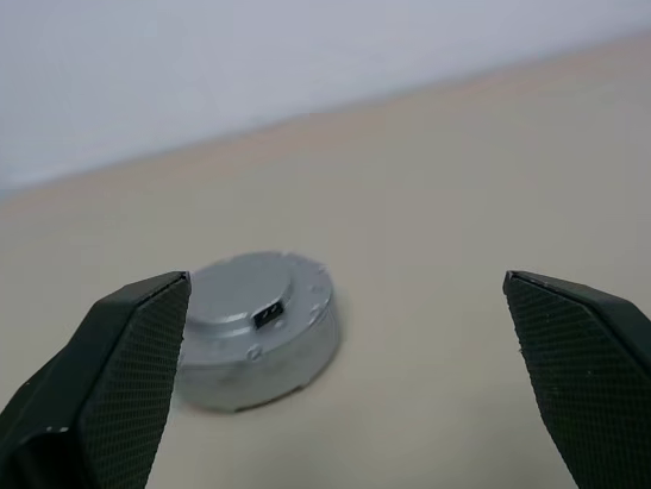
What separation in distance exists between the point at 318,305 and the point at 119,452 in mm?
135

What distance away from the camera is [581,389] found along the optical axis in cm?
7.6

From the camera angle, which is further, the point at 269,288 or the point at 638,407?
the point at 269,288

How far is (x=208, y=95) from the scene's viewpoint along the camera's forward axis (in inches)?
21.34

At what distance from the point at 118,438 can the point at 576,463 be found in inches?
2.84

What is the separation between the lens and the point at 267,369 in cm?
17.9

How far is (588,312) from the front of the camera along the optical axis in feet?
0.242

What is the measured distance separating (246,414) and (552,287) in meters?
0.136

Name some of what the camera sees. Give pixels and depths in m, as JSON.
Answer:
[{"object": "lid", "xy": [256, 331], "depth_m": 0.186}]

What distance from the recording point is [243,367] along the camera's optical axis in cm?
17.5

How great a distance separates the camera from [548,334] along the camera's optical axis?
0.086 m

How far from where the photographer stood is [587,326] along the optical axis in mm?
74

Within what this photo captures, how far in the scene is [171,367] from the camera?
8.8cm

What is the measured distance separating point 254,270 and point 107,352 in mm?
152

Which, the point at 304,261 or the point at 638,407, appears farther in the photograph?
the point at 304,261

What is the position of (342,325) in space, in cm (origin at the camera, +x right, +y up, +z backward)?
(0.8, -3.8, -22.2)

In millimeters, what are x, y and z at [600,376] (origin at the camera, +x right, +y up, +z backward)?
(41, -20, -71)
